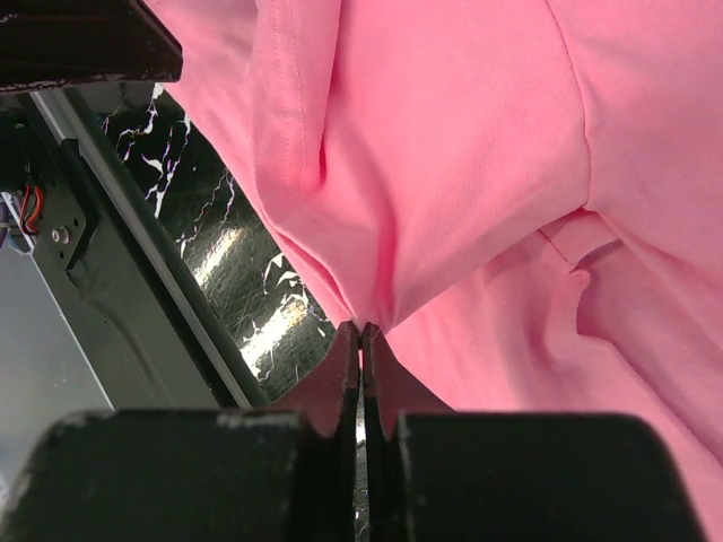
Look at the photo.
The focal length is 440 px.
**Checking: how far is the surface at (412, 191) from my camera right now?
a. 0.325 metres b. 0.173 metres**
b

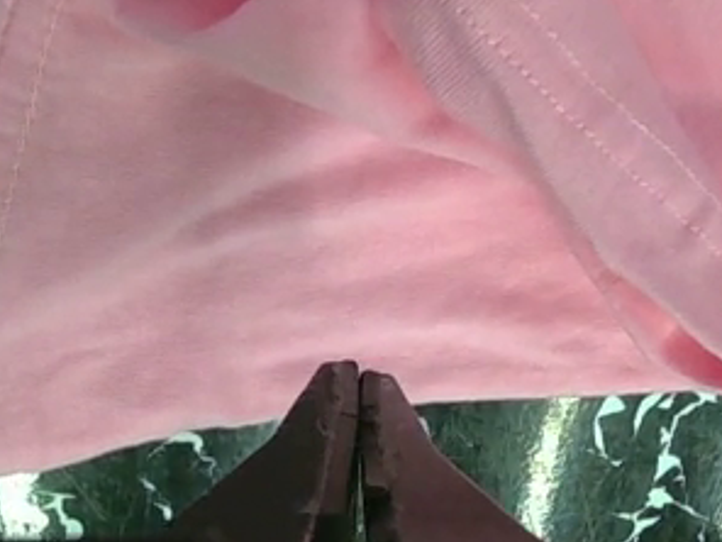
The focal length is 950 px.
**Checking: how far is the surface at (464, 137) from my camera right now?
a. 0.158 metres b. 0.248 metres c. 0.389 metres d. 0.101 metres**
a

